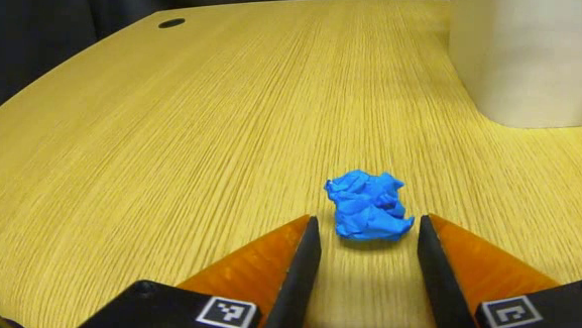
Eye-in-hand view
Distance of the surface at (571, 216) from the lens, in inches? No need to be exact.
~5 in.
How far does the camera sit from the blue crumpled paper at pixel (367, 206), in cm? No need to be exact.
~14 cm.
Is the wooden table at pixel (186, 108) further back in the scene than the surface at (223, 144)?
Yep.
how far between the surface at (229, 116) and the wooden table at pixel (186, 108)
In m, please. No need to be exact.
~0.05 m.
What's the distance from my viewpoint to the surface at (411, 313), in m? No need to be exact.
~0.12 m.
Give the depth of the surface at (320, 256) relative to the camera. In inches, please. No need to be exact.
~6 in.
